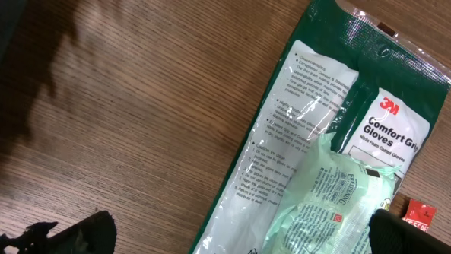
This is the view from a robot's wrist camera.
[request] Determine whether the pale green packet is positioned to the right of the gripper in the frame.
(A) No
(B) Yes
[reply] B
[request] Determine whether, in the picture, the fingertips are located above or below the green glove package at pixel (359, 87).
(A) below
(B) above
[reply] A
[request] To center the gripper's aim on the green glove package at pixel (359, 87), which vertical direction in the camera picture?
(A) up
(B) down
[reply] A
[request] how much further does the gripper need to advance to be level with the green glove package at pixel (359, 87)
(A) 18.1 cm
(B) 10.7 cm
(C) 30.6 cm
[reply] B
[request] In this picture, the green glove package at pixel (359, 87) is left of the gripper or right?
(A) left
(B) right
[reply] B
